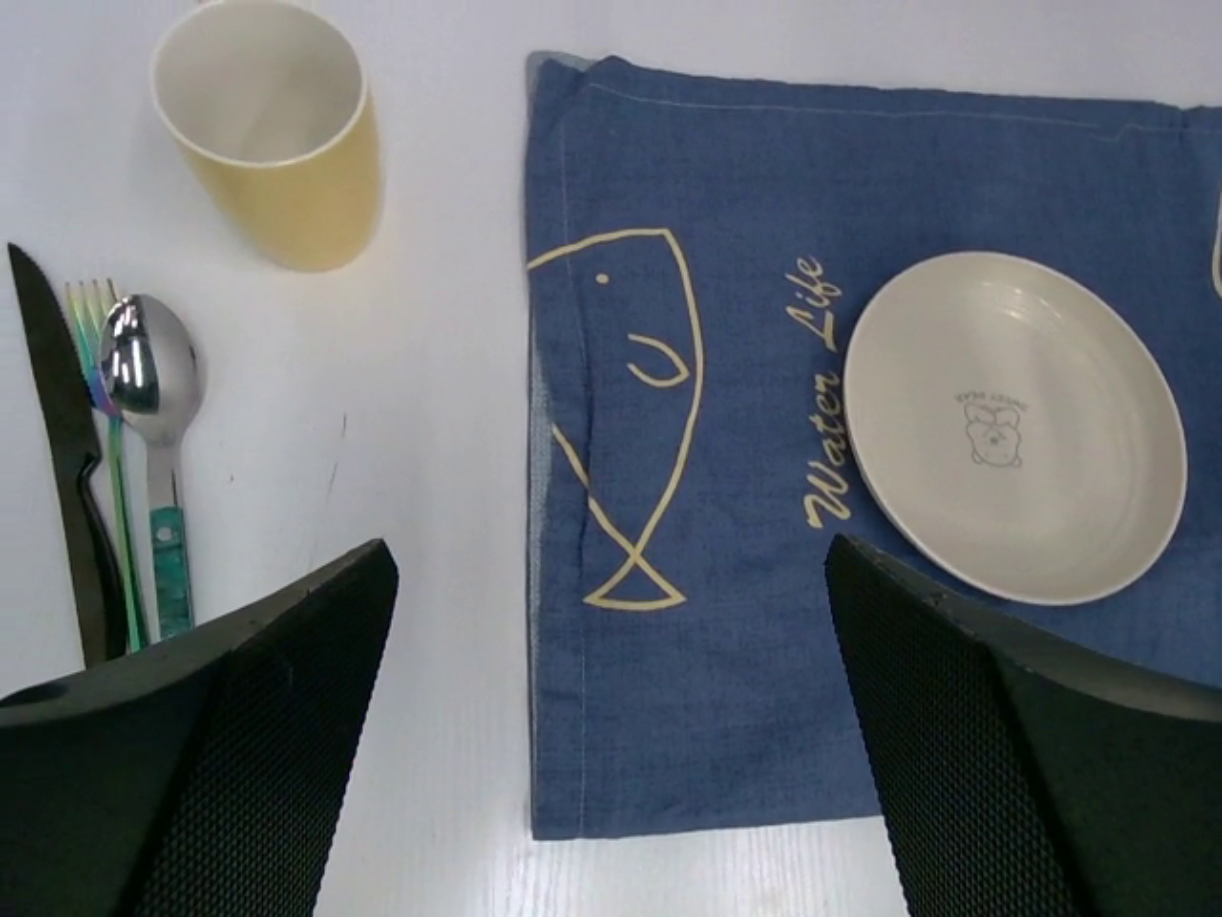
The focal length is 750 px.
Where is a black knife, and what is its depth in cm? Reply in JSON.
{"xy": [48, 339], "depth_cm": 33.9}
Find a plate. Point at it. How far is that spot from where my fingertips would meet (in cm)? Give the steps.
Where the fingertips would meet: pixel (608, 553), depth ≈ 14.9 cm
Plate: pixel (1012, 415), depth ≈ 41.7 cm
Forward = object depth - fingertip depth = 41.7 - 14.9 = 26.8 cm
Right of the fingertips ≈ 22.4 cm
Down from the fingertips ≈ -4.5 cm
Straight-line distance = sqrt(forward^2 + right^2 + down^2) = sqrt(26.8^2 + 22.4^2 + (-4.5)^2) = 35.2 cm
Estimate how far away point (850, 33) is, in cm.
48.0
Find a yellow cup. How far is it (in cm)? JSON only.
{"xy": [260, 86], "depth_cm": 32.4}
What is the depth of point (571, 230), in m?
0.402
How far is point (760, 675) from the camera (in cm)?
35.2
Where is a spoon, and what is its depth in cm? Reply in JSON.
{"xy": [149, 371], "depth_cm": 32.7}
